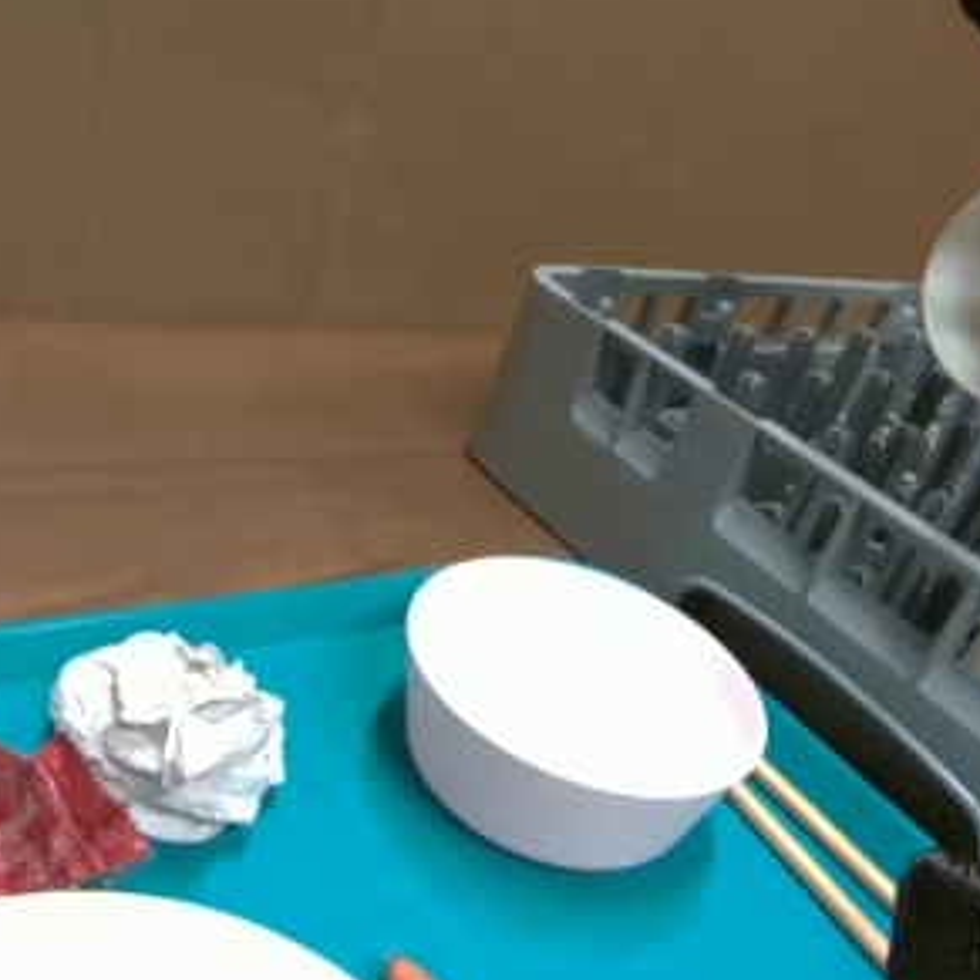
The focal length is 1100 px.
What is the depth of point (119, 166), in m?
0.592
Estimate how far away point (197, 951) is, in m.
0.263
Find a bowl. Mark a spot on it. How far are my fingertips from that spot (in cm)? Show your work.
Where the fingertips would meet: at (370, 889), depth ≈ 9.5 cm
Bowl: at (584, 702), depth ≈ 35.5 cm
Forward = object depth − fingertip depth = 35.5 − 9.5 = 26.0 cm
Right of the fingertips ≈ 6.7 cm
Down from the fingertips ≈ 3.1 cm
Straight-line distance = √(forward² + right² + down²) = √(26.0² + 6.7² + 3.1²) = 27.0 cm
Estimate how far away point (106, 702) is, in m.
0.313
